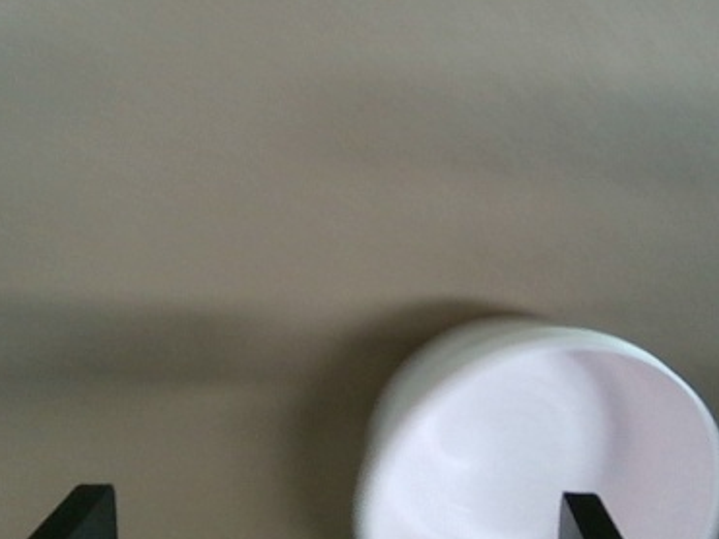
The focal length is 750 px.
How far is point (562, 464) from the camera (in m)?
0.262
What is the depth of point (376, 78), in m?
0.239
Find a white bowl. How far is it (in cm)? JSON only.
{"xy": [510, 415], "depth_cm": 25.4}
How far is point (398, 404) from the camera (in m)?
0.234
